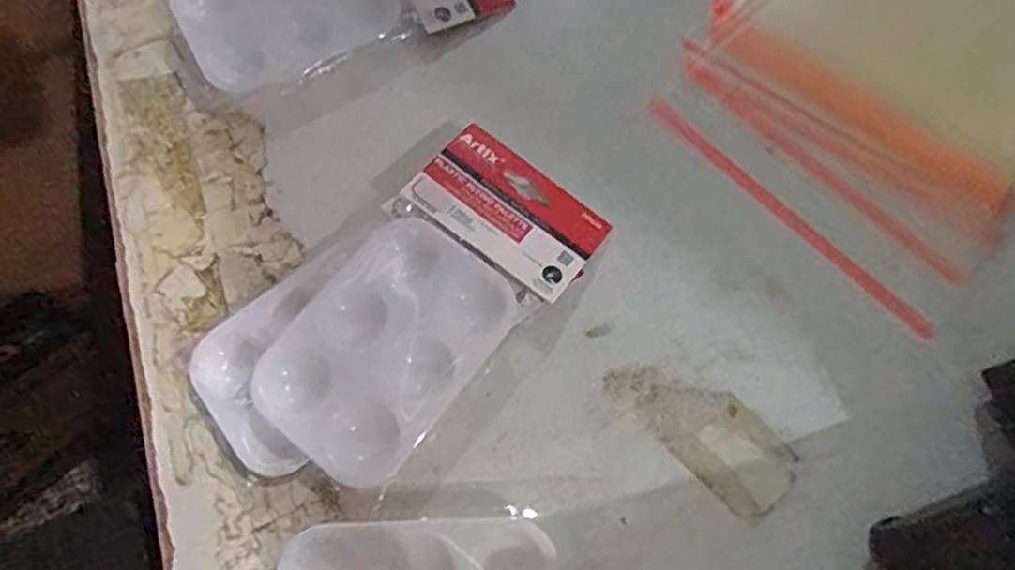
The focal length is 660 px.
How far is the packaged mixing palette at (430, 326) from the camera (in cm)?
34.0
